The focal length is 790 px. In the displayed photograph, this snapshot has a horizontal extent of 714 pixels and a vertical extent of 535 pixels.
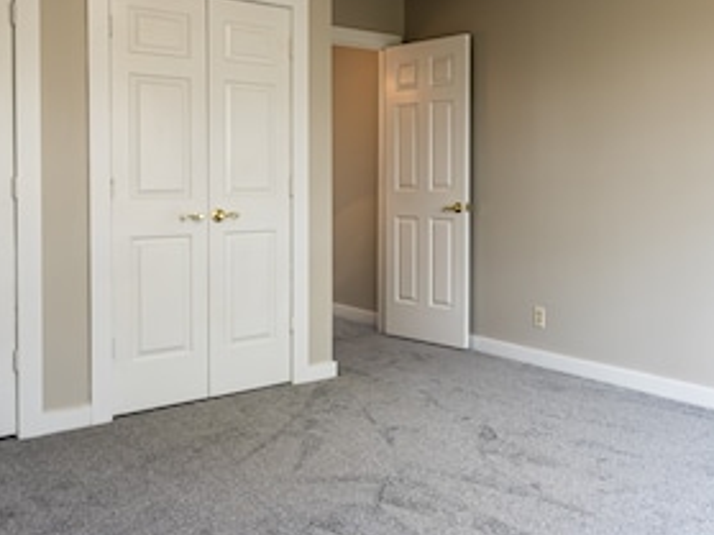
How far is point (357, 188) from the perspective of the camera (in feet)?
22.1

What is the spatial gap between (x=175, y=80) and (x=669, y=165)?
2.57 meters

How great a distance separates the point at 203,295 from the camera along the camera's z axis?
431 centimetres

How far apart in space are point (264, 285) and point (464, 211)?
149 cm

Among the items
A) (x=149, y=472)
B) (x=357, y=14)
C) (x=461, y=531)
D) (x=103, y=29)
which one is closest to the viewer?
(x=461, y=531)

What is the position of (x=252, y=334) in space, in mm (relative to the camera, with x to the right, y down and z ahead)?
(-547, 360, 4494)

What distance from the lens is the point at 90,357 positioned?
3.99m

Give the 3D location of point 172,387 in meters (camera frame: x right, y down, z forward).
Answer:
(-0.91, 0.61, 4.24)

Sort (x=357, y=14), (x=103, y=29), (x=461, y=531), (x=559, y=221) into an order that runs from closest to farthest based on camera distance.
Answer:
(x=461, y=531)
(x=103, y=29)
(x=559, y=221)
(x=357, y=14)

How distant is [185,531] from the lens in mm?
2717

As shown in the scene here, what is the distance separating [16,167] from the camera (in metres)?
3.75

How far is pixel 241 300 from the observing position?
4446 mm

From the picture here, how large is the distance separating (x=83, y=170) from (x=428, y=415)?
78.4 inches

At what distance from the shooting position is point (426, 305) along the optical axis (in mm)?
5623

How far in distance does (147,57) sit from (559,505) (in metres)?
2.86

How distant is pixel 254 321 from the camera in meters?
4.50

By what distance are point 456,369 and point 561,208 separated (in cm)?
117

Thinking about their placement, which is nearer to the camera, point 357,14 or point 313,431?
point 313,431

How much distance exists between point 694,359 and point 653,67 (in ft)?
5.11

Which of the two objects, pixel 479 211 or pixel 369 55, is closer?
pixel 479 211

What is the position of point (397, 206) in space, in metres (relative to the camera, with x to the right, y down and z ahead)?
(0.32, -0.45, 5.82)

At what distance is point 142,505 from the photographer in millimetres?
2955

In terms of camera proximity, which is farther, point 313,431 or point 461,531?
point 313,431
